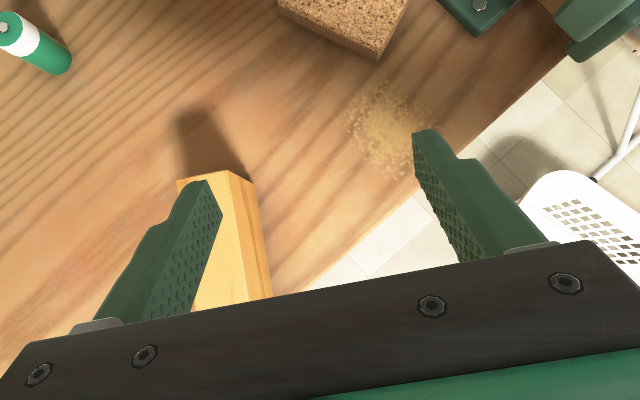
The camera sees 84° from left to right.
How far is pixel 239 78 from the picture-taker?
0.36m

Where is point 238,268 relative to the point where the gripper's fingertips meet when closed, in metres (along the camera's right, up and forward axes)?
(-0.054, -0.059, 0.103)

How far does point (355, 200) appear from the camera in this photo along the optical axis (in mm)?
340

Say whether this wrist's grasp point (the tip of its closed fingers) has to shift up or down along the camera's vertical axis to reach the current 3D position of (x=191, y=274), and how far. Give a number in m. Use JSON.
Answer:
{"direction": "down", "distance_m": 0.035}

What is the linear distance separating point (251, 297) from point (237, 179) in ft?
0.30

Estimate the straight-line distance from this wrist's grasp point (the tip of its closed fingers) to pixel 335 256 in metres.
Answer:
0.20

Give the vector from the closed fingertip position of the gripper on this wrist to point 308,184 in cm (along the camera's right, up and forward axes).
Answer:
(-0.7, 0.5, 19.2)

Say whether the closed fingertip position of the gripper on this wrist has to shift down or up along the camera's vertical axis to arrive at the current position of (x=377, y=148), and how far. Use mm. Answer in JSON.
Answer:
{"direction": "up", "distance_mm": 39}

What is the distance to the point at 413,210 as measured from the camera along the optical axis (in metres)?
1.24

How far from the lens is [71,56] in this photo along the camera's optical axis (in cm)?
36.8

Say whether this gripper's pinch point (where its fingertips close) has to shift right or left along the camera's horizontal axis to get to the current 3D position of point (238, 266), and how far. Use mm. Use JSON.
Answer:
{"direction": "left", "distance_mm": 55}

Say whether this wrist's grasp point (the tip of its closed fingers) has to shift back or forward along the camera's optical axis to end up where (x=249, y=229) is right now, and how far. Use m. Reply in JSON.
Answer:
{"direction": "forward", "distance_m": 0.141}

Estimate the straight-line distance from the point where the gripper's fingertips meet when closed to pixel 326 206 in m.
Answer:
0.19

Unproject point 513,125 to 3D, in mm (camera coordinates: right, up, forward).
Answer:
(674, 259, 1247)

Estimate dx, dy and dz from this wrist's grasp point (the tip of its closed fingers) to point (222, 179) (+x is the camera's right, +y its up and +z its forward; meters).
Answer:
(-0.068, 0.005, 0.109)

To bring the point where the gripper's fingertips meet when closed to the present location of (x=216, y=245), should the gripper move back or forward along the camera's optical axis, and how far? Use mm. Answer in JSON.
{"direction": "forward", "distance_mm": 105}

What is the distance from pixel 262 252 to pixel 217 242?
0.07 metres

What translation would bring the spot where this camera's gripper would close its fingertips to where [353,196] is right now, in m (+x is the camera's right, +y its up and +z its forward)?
(0.036, -0.007, 0.188)

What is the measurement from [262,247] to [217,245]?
74 mm

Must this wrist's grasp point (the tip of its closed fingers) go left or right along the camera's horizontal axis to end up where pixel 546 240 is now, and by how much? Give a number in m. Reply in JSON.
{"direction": "right", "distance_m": 0.055}
